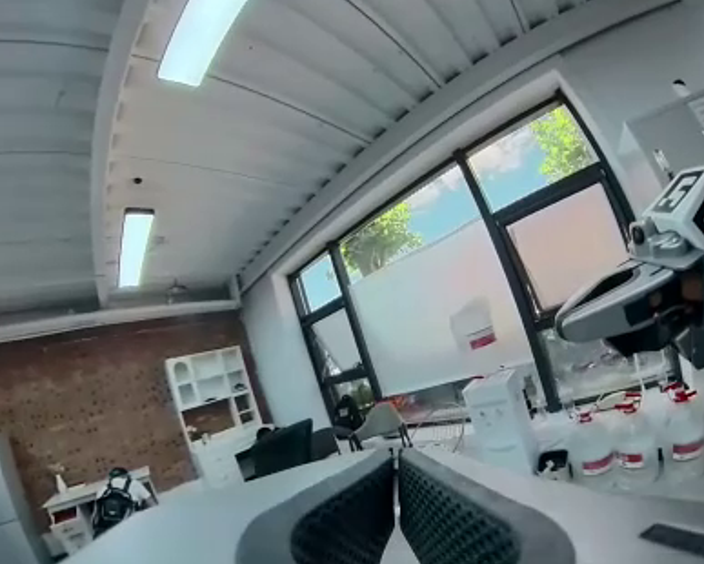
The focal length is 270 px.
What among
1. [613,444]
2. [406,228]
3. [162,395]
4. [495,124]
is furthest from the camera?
[162,395]

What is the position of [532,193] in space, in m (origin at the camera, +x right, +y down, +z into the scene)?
(2.069, -1.105, 2.787)

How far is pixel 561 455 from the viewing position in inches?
75.20

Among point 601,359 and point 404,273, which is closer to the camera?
point 601,359

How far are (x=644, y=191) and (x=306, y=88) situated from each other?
3.33m

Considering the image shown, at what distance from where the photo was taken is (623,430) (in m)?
1.40

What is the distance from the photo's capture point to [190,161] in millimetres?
2897

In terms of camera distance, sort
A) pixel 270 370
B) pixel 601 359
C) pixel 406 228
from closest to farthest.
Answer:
pixel 601 359, pixel 406 228, pixel 270 370

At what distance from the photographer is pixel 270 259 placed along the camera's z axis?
547.4 cm

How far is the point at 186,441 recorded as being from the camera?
4.71 meters

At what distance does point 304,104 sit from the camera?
272.9cm

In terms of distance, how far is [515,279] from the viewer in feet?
9.35

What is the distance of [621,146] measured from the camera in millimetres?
1603

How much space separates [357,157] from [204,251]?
3203 millimetres

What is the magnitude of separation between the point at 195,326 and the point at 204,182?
12.438 feet

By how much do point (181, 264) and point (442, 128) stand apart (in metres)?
4.96

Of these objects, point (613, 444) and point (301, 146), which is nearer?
point (613, 444)

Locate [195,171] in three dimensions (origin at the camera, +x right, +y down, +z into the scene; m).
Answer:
(-1.871, -1.322, 3.093)

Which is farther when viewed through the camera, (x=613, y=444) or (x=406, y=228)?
(x=406, y=228)

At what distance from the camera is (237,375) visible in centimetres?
577.4

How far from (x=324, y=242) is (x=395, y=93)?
112.17 inches

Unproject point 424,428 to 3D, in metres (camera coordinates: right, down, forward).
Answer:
(1.070, 2.242, 3.731)

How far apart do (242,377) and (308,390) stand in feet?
5.40
